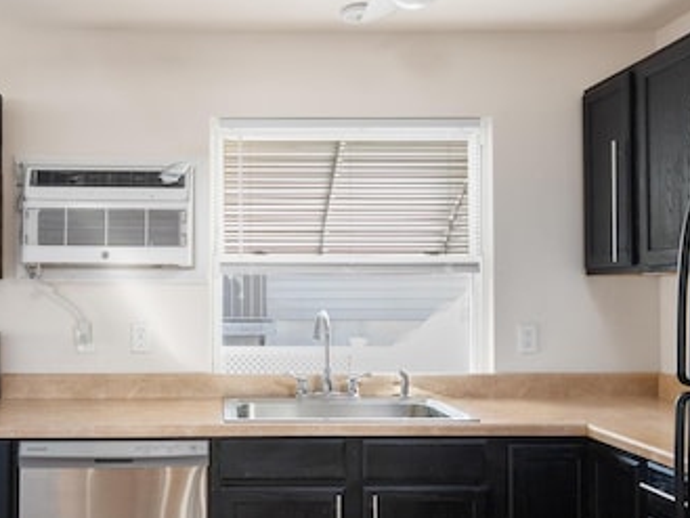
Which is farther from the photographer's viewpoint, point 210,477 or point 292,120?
point 292,120

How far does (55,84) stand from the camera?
287 cm

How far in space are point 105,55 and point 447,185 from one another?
4.79 ft

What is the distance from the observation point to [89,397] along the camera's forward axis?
9.14ft

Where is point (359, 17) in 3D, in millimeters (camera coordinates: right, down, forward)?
(38, -747, 2385)

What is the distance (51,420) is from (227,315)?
35.1 inches

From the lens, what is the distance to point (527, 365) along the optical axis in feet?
10.0

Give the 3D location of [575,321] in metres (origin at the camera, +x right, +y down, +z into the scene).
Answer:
(0.91, 0.26, 3.11)

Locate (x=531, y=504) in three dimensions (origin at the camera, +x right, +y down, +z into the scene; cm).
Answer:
(58, 77, 239)

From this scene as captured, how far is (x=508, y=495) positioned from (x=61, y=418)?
144cm

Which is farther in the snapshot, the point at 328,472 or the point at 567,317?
the point at 567,317

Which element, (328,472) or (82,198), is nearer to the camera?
(328,472)

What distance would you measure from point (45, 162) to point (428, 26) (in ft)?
5.17

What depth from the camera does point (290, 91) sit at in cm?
299

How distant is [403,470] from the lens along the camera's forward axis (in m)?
2.36

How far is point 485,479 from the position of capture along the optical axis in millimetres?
2382

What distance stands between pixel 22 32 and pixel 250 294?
53.8 inches

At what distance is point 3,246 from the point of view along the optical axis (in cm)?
278

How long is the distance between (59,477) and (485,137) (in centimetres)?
206

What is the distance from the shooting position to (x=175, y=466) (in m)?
2.25

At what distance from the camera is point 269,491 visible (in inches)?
90.6
